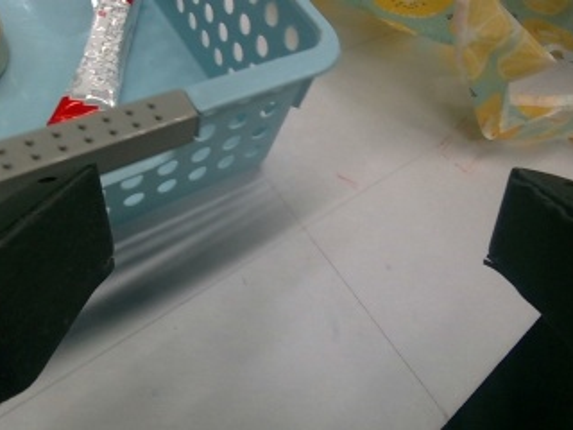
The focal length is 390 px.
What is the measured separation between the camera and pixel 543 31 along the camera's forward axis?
1.131 feet

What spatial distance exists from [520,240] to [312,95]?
0.611 feet

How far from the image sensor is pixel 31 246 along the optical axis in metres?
0.061

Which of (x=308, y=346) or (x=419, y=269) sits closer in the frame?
(x=308, y=346)

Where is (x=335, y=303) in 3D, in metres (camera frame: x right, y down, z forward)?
(0.023, 0.042, 0.186)

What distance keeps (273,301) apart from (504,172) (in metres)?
0.180

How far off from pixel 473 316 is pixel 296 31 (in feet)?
0.533

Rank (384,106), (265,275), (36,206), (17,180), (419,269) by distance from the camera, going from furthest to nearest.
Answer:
(384,106)
(419,269)
(265,275)
(17,180)
(36,206)

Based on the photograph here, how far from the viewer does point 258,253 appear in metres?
0.188

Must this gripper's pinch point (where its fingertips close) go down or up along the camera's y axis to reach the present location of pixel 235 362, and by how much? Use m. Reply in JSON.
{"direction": "down", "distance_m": 0.067}

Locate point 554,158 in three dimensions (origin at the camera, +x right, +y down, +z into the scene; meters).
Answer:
(0.186, -0.039, 0.274)

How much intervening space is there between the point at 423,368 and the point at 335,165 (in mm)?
114

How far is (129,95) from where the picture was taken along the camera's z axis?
0.206 metres

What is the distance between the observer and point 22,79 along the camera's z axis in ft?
0.637

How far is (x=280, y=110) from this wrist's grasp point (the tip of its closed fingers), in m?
0.066

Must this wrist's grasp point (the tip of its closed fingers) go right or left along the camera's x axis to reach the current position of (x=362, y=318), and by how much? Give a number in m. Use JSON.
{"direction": "right", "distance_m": 0.035}

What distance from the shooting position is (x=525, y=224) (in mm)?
78

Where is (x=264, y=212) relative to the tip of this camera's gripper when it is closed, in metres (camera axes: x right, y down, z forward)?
(-0.013, 0.003, 0.091)

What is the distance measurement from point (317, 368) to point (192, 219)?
0.293 ft

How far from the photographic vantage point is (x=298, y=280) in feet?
0.613

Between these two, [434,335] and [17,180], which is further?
[434,335]

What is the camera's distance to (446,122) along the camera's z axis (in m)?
0.265

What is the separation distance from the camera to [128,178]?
13.8cm

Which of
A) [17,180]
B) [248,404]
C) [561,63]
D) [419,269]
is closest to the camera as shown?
[17,180]

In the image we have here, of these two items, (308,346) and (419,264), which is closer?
(308,346)

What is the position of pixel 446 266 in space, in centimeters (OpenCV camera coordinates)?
(8.6, 2.8, 21.2)

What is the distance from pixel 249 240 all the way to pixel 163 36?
0.139m
